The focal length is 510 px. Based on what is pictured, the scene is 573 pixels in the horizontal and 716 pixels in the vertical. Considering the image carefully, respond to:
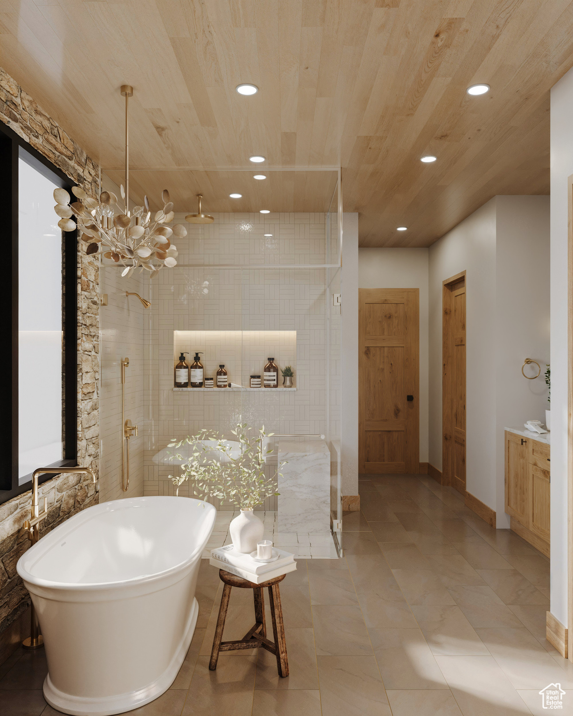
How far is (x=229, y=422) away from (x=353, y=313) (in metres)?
1.74

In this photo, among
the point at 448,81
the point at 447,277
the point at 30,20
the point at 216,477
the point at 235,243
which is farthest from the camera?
the point at 447,277

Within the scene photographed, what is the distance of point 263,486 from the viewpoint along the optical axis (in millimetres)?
2664

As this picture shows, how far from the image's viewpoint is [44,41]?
2164 mm

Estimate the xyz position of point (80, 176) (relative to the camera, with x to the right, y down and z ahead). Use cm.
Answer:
(-132, -116, 325)

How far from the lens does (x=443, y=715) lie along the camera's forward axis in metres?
2.01

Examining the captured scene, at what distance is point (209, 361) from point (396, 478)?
3360mm

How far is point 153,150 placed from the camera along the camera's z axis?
3.30 metres

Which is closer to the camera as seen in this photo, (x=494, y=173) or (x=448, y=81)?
(x=448, y=81)

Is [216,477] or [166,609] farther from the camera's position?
[216,477]

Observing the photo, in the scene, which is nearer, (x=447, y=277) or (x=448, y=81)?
(x=448, y=81)

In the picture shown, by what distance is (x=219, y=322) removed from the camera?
368cm

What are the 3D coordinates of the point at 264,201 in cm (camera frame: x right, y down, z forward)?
(-16, -115, 375)

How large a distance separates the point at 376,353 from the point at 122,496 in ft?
12.2

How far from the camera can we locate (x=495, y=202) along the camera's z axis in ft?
13.8

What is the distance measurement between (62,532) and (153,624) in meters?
0.75

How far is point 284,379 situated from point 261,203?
1.31 meters

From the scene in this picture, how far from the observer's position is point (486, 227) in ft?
14.6

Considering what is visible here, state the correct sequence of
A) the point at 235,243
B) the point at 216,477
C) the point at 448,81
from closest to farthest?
the point at 448,81 → the point at 216,477 → the point at 235,243

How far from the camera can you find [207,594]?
3037 mm

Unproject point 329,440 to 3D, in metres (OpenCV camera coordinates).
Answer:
(0.32, 0.62, 3.80)

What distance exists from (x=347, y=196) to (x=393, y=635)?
320cm

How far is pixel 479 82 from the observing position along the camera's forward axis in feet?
7.99
